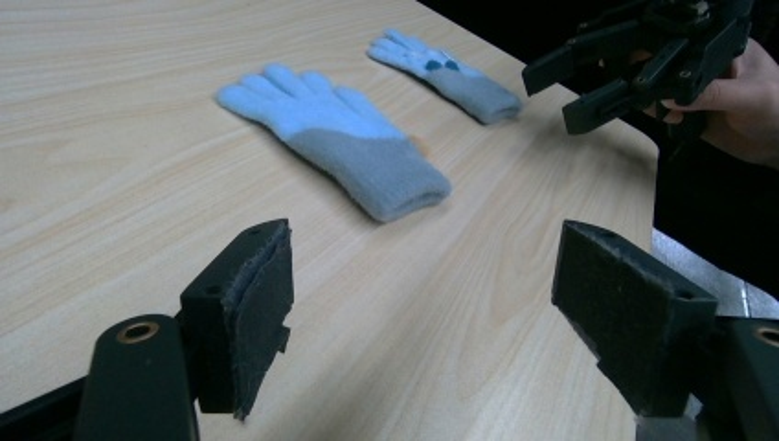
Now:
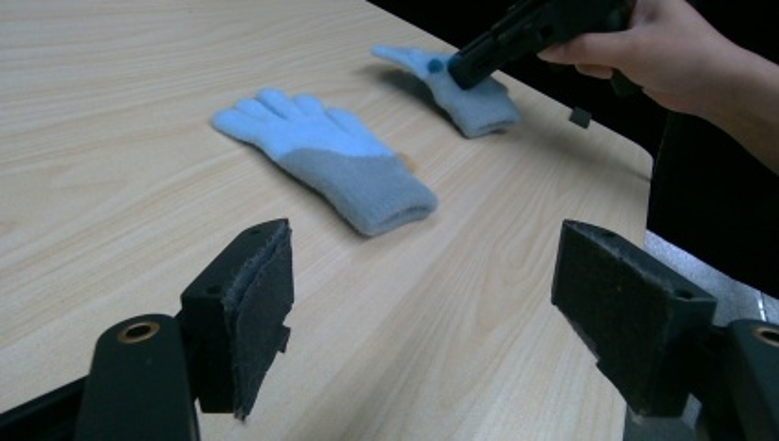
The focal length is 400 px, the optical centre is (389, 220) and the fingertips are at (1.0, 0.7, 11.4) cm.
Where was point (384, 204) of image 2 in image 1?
[399, 189]
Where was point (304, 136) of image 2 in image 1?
[313, 116]
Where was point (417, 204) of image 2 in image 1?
[431, 190]
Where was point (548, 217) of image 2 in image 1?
[558, 206]
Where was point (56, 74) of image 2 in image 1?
[49, 41]
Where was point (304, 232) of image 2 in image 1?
[315, 216]
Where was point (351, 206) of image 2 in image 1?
[365, 191]
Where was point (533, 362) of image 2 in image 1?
[548, 354]
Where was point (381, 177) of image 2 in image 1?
[394, 160]
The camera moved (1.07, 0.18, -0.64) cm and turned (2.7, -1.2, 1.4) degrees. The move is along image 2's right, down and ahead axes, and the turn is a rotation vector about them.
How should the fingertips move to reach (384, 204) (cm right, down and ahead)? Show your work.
Same point in image 1: (399, 189)
Lens distortion: small
With the camera's turn undone = (399, 189) rotated by (-2.7, 1.2, -1.4) degrees = (407, 208)
Disparity in x = 407 - 384 = 23 px
Pixels from centre = 407 - 389 = 18 px
Depth = (focal length * move right - pixels from centre * move ahead) / disparity = (400 * 1.07 - 18 * (-0.64)) / 23 = (428 - (-11.52)) / 23 = 439.52 / 23 = 19.1 cm
Right of the camera = (x - centre x) * depth / focal length = (384 - 389) * 19.1 / 400 = -0.2 cm
Down from the camera = (y - centre y) * depth / focal length = (204 - 220) * 19.1 / 400 = -0.8 cm
From the fingertips = (right, down, depth) - fingertips = (-0.2, -0.8, 19.1) - (1.0, 0.7, 11.4) = (-1.2, -1.5, 7.7) cm
Between the fingers? no
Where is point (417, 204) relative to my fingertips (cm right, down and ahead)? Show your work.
Same point in image 1: (431, 190)
Lens distortion: small
With the camera's turn undone = (431, 190) rotated by (-2.7, 1.2, -1.4) degrees = (439, 208)
Disparity in x = 439 - 417 = 22 px
Pixels from centre = 439 - 389 = 50 px
Depth = (focal length * move right - pixels from centre * move ahead) / disparity = (400 * 1.07 - 50 * (-0.64)) / 22 = (428 - (-32)) / 22 = 460 / 22 = 20.9 cm
Right of the camera = (x - centre x) * depth / focal length = (417 - 389) * 20.9 / 400 = 1.5 cm
Down from the camera = (y - centre y) * depth / focal length = (204 - 220) * 20.9 / 400 = -0.8 cm
From the fingertips = (right, down, depth) - fingertips = (1.5, -0.8, 20.9) - (1.0, 0.7, 11.4) = (0.5, -1.5, 9.5) cm
Between the fingers? no
